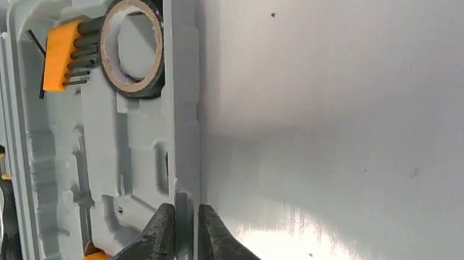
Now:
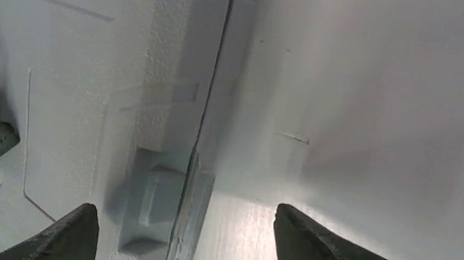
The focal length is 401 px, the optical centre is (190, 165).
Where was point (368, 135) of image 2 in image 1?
[207, 132]
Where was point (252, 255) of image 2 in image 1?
hidden
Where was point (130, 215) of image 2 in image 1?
moved
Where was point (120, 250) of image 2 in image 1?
moved
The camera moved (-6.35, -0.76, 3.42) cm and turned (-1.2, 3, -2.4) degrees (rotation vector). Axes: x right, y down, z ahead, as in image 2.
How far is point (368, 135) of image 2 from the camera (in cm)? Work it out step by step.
In image 1: (207, 132)
Lens distortion: small
Without the rotation = (207, 132) rotated by (1.2, -3, 2.4) degrees = (188, 124)
Shift in x = 188 - 368 = -180 px
Pixels from centre = 188 - 190 = -2 px
Depth = (focal length · move right - pixels from centre · move ahead) / shift = (401 · (-6.35) - (-2) · 3.42) / (-180) = (-2546.35 - (-6.84)) / (-180) = -2539.51 / (-180) = 14.1 cm
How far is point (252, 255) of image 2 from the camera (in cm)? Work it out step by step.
In image 1: hidden, so can't triangulate
Estimated depth ≈ 17.8 cm
